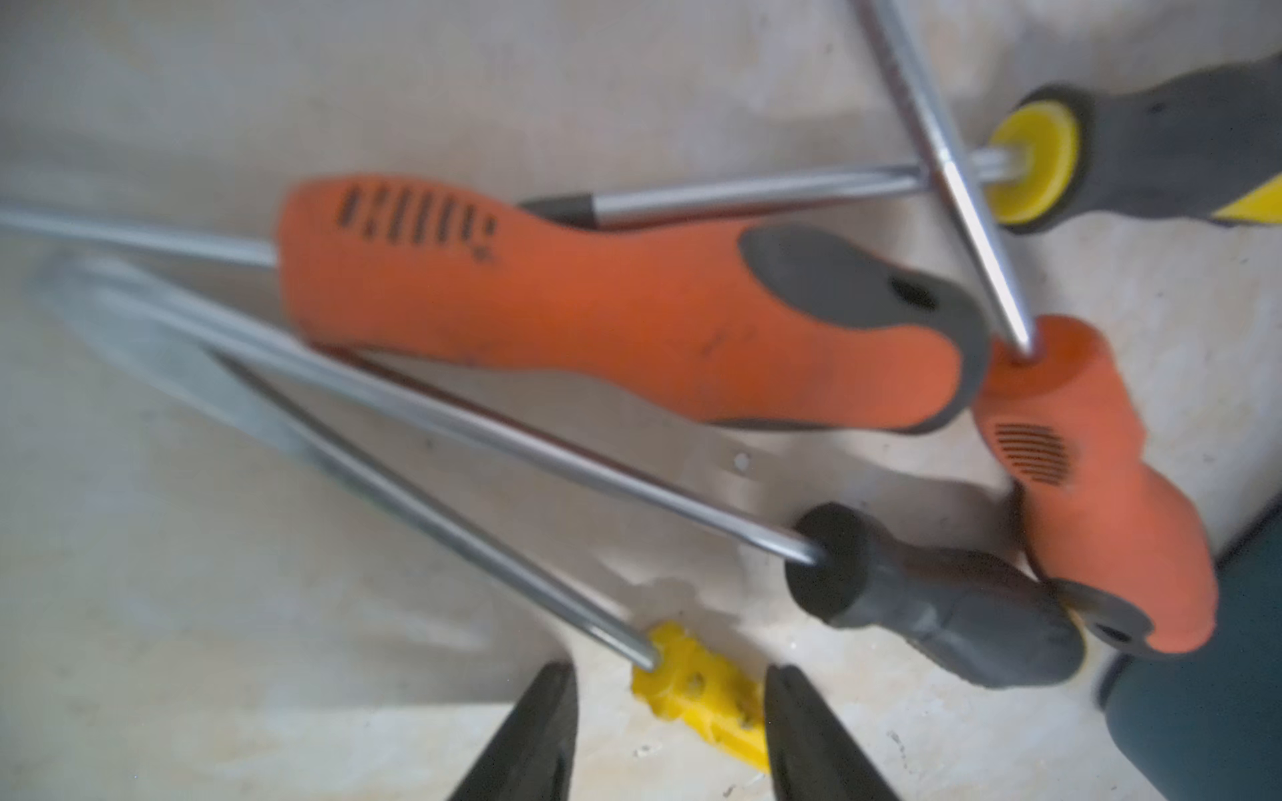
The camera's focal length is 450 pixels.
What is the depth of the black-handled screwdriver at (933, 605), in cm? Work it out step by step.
Real span ≈ 2.1 cm
Edge pixels: (916, 649), (957, 549)
Span in pixels = √((957 − 916)² + (649 − 549)²) = 108 px
Depth = focal length × real span / span in pixels = 450 × 2.1 / 108 = 8.8 cm
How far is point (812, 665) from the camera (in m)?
0.12
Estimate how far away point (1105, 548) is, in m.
0.09
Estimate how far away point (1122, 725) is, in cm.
16.4
